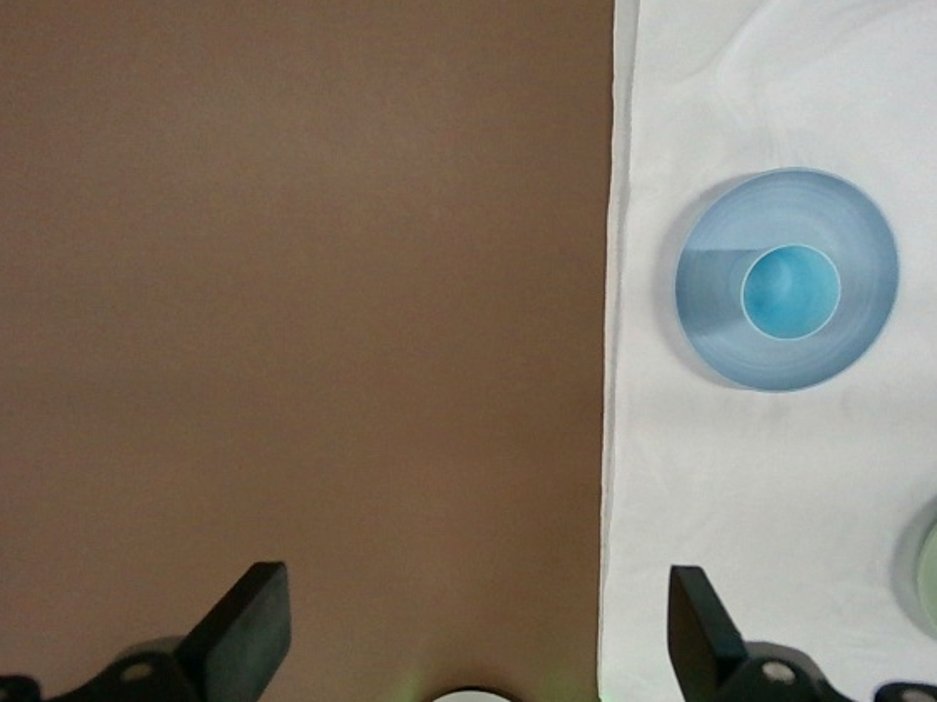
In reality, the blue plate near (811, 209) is 0.199 meters wide.
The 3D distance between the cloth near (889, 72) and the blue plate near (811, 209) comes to 0.127 meters.
